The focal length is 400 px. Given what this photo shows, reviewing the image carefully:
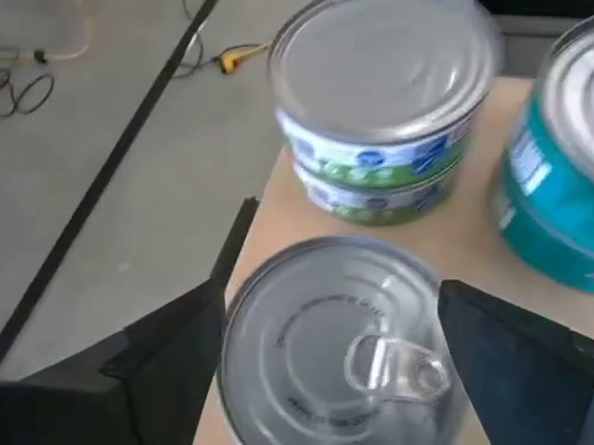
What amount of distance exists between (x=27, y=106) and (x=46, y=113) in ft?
0.41

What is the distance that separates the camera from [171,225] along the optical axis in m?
1.32

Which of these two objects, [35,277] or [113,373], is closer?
[113,373]

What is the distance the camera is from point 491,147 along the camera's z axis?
0.19 metres

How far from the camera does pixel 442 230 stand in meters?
0.18

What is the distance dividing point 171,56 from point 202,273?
102.1 centimetres

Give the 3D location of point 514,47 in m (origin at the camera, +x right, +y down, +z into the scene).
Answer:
(0.216, -0.175, 0.398)

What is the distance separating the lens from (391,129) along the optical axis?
0.13 meters

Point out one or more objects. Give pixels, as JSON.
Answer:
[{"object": "silver pull-tab tin", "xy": [331, 346]}]

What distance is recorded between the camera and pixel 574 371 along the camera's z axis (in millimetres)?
61

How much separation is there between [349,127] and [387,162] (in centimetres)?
1.8

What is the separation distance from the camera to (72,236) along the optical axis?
1381mm

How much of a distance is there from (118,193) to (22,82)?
0.92 metres

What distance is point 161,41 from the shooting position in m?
1.76

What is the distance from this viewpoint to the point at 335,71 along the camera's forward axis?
14.5 centimetres

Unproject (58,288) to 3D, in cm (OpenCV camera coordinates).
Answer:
(-78.0, 21.7, 129.7)

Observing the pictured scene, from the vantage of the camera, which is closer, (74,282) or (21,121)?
(74,282)
